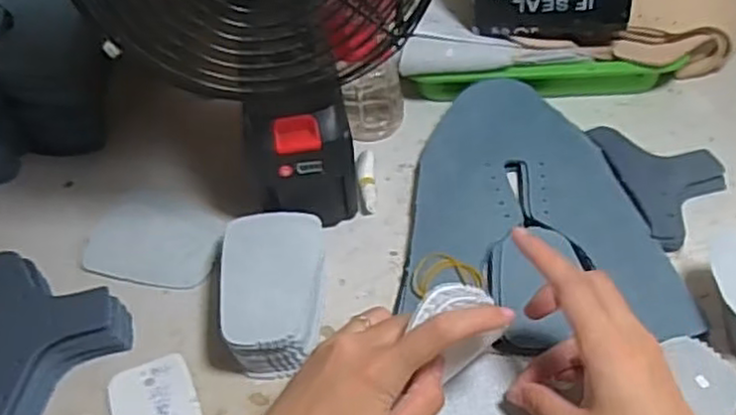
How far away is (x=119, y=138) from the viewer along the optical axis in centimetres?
62.3

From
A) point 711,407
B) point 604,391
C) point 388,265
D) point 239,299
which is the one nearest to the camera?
point 604,391

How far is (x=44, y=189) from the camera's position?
0.589 m

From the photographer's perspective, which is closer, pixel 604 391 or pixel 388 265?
pixel 604 391

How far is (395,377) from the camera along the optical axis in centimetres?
34.8

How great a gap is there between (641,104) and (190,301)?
418 mm

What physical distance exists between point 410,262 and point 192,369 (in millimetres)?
165

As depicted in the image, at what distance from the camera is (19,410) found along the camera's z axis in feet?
1.413

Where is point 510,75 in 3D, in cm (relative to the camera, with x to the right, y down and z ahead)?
(12.5, -11.5, 61.4)

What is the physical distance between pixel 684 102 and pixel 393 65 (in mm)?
264

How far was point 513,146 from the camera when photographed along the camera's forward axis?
56.8 cm

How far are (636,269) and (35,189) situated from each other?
480 millimetres

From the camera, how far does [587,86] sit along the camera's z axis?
64.2cm

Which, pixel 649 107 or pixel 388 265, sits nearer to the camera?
pixel 388 265

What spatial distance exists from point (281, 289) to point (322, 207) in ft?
0.267

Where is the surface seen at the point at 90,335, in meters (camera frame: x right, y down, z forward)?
(-0.181, 0.083, 0.458)

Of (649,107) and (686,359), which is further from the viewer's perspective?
(649,107)

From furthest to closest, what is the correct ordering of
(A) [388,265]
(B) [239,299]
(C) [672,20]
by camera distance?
(C) [672,20] > (A) [388,265] > (B) [239,299]

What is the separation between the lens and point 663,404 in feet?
1.067

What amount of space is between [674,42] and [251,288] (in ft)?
1.349

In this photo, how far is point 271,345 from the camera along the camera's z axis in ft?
1.422

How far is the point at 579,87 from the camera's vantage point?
2.116ft

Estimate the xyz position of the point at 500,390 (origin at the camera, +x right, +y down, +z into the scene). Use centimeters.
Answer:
(7.8, 10.8, 41.3)
